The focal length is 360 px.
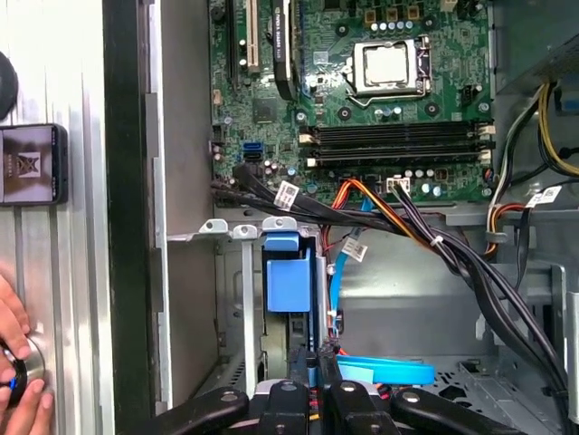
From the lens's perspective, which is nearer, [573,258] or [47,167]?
[573,258]

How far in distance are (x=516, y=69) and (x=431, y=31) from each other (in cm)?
7.6

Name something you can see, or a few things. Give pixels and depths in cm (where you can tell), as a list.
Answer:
- disk [289, 280]: 18.0 cm
- light blue data cable [380, 372]

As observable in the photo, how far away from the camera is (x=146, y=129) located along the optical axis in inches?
6.79

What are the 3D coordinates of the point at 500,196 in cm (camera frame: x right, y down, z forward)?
(17.4, -2.1, 29.2)

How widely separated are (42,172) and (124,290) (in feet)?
0.832

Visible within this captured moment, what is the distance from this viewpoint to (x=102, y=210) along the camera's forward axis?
356mm

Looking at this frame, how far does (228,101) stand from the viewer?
0.324 metres

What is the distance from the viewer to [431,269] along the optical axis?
0.326m

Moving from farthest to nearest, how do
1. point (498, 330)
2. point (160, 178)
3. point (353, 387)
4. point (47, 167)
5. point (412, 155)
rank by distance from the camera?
point (47, 167)
point (412, 155)
point (498, 330)
point (160, 178)
point (353, 387)

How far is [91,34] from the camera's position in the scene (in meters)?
0.355

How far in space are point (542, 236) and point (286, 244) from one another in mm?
180

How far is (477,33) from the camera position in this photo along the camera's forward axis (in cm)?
30.4

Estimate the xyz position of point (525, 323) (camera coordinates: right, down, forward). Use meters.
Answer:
(0.150, 0.065, 0.225)

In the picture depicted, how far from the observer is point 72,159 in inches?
14.08

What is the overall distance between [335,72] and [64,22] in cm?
28.0

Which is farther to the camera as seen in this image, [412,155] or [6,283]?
[6,283]

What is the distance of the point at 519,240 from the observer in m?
0.242
